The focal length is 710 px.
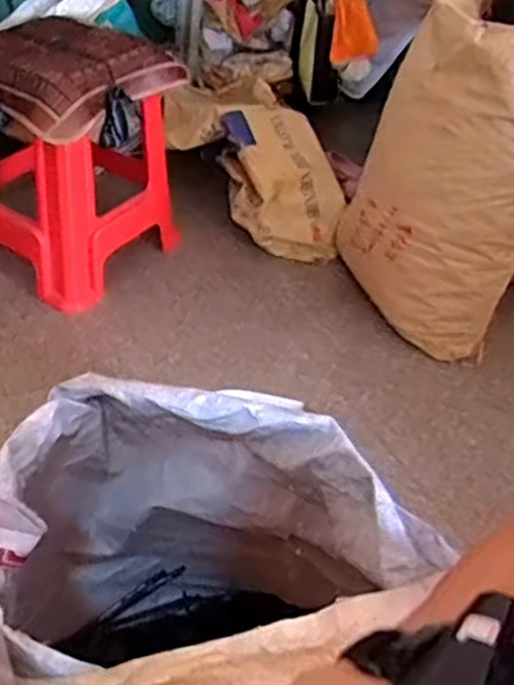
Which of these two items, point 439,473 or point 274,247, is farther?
point 274,247

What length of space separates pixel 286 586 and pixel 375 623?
1.421 feet

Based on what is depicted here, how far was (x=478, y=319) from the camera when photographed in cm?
152.5

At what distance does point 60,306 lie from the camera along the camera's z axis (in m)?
1.53

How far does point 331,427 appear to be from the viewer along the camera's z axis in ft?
2.00

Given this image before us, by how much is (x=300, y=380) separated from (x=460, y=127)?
0.55 m

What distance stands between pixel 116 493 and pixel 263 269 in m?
1.01

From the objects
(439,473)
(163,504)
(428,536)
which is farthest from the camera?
(439,473)

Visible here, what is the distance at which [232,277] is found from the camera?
5.561 ft

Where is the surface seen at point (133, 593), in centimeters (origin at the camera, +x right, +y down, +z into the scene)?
(-15.2, 30.2, 86.7)

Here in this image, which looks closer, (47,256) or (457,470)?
(457,470)

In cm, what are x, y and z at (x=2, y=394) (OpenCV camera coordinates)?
(-49.1, 10.2, 132.0)

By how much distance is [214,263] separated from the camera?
1728mm

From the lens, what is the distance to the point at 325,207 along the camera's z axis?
5.844ft

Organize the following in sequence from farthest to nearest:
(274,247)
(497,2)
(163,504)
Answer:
1. (274,247)
2. (497,2)
3. (163,504)

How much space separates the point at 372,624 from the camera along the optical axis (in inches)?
18.55

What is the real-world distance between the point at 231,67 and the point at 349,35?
0.35 metres

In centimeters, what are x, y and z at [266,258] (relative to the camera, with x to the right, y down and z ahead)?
(1.7, -20.9, 175.7)

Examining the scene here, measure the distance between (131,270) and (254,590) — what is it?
0.96 meters

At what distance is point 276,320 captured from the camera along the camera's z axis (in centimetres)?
158.3

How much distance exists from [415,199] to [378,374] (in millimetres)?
354

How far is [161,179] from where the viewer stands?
1.64 m

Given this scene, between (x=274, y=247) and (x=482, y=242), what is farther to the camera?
(x=274, y=247)
